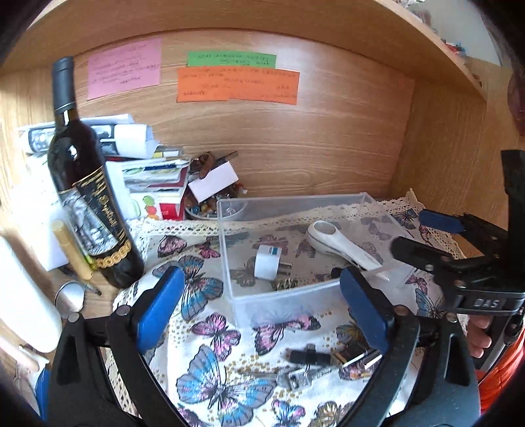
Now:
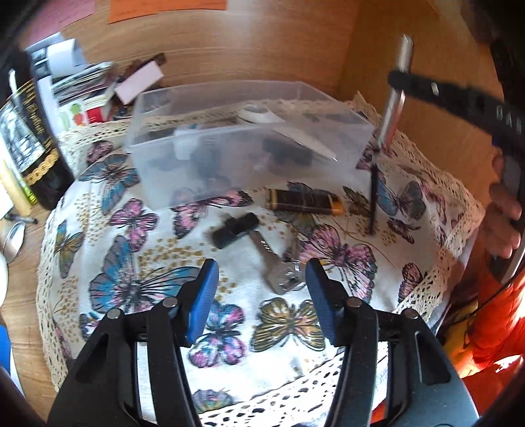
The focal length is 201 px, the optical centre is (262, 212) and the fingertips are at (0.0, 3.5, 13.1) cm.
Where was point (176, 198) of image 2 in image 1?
[256, 319]
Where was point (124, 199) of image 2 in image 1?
[206, 311]
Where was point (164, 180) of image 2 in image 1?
[248, 306]
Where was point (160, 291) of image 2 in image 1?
[243, 394]
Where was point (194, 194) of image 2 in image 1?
[272, 317]
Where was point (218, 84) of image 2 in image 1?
[289, 199]
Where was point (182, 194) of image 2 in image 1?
[261, 316]
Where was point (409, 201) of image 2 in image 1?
[443, 311]
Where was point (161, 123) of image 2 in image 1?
[236, 229]
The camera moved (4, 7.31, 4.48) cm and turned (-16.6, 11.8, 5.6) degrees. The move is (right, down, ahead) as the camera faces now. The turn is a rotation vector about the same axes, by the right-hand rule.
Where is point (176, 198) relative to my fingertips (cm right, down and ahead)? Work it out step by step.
In image 1: (256, 319)
Lens distortion: too large to triangulate
Depth by eye ~ 16.8 cm
Right of the camera ~ -7.7 cm
Down from the camera ~ -1.2 cm
Offset = (right, down, depth) - fingertips = (-7.7, -1.2, 16.8) - (0.0, 3.5, 13.1) = (-7.7, -4.7, 3.7) cm
Would closing now pinch that exact spot? no
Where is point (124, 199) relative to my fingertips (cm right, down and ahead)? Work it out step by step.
In image 1: (206, 311)
Lens distortion: too large to triangulate
Depth by eye ~ 16.8 cm
Right of the camera ~ -13.9 cm
Down from the camera ~ -1.3 cm
Offset = (right, down, depth) - fingertips = (-13.9, -1.3, 16.8) - (0.0, 3.5, 13.1) = (-13.9, -4.8, 3.7) cm
Would closing now pinch that exact spot? no
